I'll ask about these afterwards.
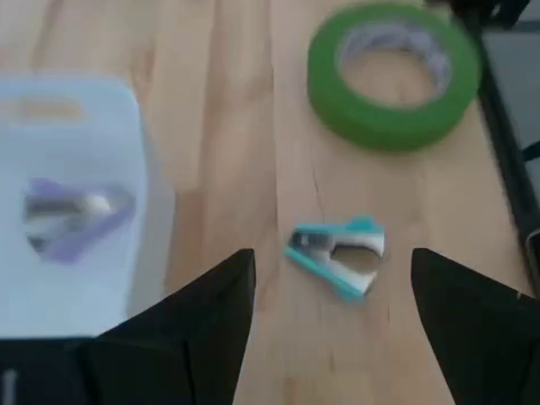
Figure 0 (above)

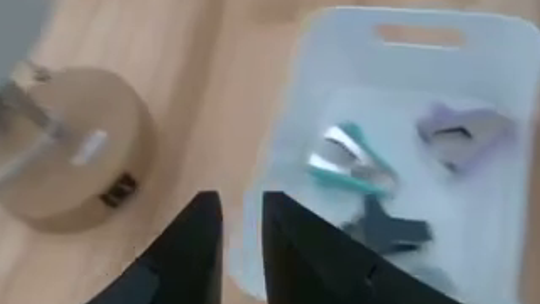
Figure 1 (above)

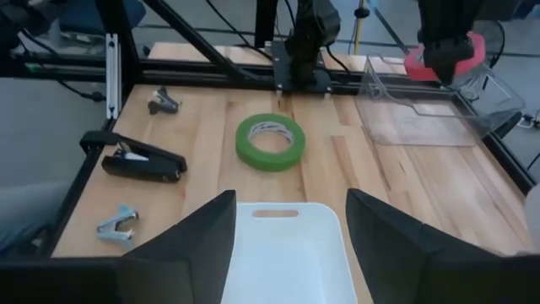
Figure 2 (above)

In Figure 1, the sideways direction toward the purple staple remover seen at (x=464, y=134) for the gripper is right.
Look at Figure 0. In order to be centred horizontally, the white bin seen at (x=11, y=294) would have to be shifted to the right.
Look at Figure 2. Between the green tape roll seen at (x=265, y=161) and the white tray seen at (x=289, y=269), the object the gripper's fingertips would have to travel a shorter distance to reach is the white tray.
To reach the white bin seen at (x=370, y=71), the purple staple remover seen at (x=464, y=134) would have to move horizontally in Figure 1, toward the left.
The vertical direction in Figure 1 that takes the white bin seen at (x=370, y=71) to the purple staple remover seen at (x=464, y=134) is down.
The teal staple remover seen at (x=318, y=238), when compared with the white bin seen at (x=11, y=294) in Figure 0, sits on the right.
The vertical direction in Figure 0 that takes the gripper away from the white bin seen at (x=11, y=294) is up.
